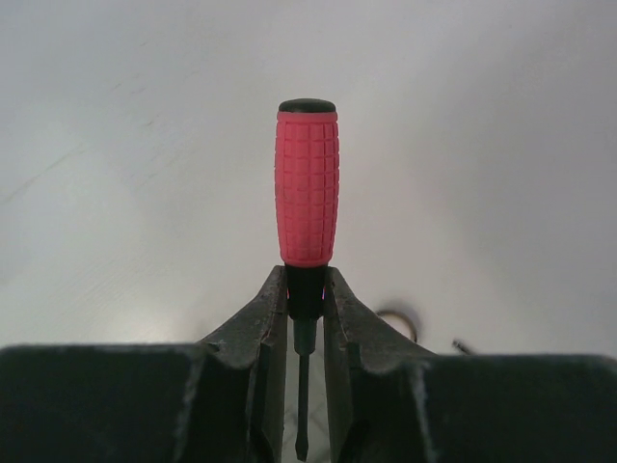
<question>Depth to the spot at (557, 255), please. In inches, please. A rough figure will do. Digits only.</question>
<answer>12</answer>
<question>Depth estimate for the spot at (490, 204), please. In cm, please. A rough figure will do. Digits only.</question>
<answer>31</answer>
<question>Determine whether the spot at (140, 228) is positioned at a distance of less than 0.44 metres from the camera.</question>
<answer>yes</answer>
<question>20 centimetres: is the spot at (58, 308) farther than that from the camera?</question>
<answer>yes</answer>
